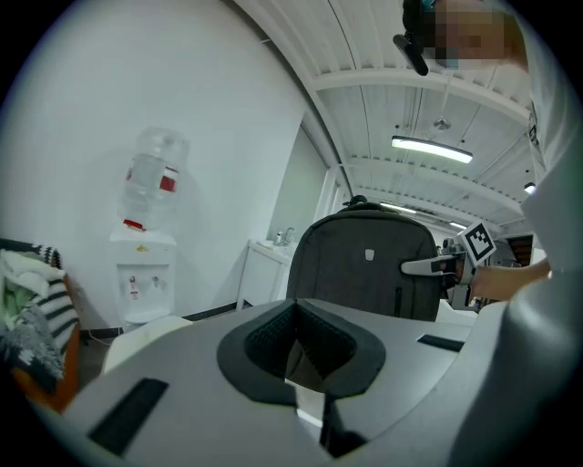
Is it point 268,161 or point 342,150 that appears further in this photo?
point 342,150

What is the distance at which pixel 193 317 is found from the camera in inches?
36.65

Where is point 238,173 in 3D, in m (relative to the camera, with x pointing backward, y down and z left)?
(-1.016, -0.487, 0.452)

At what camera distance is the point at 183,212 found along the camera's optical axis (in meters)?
0.739

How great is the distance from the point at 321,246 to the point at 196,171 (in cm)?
93.3

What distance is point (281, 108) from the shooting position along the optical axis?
1.150 metres

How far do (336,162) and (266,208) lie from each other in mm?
2361

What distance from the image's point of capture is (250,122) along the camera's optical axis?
3.061 feet

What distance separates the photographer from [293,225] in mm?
2299

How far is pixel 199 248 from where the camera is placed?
2.946 ft

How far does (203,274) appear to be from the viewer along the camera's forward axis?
3.165 ft

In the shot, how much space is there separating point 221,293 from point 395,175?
4049 millimetres

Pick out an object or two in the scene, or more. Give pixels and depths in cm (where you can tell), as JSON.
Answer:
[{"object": "backpack", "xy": [369, 264], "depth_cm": 23.8}, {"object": "water dispenser", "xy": [145, 264]}]

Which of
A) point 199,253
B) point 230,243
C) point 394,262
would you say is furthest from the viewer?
point 230,243

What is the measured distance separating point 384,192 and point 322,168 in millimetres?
2505

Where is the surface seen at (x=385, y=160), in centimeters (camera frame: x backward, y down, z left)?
(-242.3, -158.7, -197.2)

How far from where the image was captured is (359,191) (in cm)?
430.8

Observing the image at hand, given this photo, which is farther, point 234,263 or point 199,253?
point 234,263
